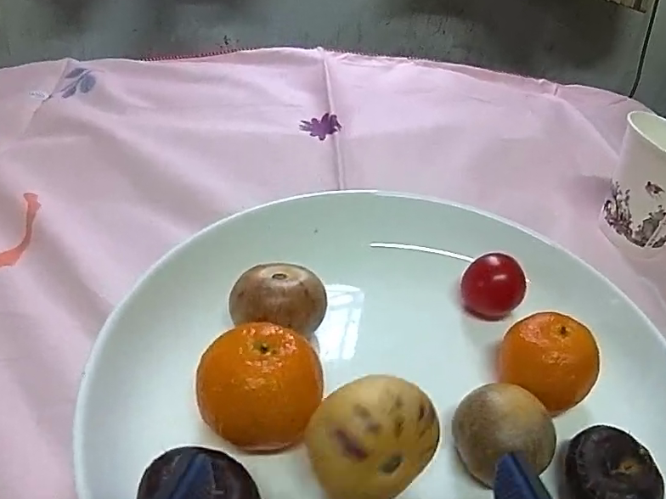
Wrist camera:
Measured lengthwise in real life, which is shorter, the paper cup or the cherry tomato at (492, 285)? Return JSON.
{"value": "cherry tomato"}

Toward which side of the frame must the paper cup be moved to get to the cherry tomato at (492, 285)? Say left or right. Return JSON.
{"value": "left"}

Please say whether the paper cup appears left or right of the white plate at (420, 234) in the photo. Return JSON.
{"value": "right"}

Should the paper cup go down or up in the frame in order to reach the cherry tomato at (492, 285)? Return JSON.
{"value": "down"}

